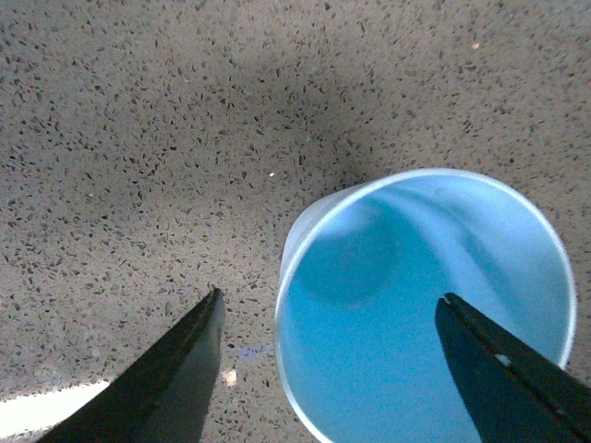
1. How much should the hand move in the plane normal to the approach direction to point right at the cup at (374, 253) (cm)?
2.7 cm right; 2.5 cm down
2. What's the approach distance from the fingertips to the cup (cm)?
about 6.1 cm
